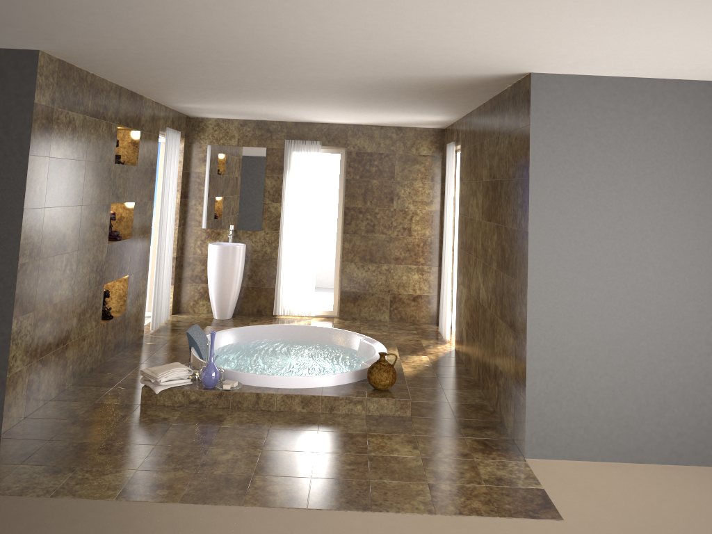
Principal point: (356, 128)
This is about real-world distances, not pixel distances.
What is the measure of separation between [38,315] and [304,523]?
2.43 meters

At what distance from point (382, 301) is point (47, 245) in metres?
4.43

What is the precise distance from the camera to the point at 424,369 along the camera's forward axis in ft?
18.5

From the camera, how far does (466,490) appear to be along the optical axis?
338 cm

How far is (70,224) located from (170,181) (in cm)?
233

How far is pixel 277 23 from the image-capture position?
3.15 metres

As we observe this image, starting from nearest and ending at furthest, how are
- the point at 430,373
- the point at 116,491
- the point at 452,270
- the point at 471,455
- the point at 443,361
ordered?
the point at 116,491, the point at 471,455, the point at 430,373, the point at 443,361, the point at 452,270

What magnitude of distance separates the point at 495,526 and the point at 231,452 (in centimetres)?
163

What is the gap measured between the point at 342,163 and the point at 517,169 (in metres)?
3.87

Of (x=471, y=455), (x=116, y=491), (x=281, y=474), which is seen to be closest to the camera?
(x=116, y=491)

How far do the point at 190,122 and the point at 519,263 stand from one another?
507 cm

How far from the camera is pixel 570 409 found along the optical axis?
3863 mm

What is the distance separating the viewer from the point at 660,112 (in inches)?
160

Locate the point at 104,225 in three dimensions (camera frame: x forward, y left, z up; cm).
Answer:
(529, 221, -85)

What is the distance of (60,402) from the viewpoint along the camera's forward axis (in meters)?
4.41

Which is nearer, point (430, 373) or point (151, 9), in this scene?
point (151, 9)

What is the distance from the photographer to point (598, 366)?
12.8 ft

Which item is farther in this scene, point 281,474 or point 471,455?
point 471,455

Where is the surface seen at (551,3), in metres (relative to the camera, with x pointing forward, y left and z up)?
(2.62, -0.85, 0.54)

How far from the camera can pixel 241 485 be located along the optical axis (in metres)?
3.32

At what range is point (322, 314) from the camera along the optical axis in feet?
25.4

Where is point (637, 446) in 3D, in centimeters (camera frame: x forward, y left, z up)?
(384, -180, -203)

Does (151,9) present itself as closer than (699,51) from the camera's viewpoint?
Yes
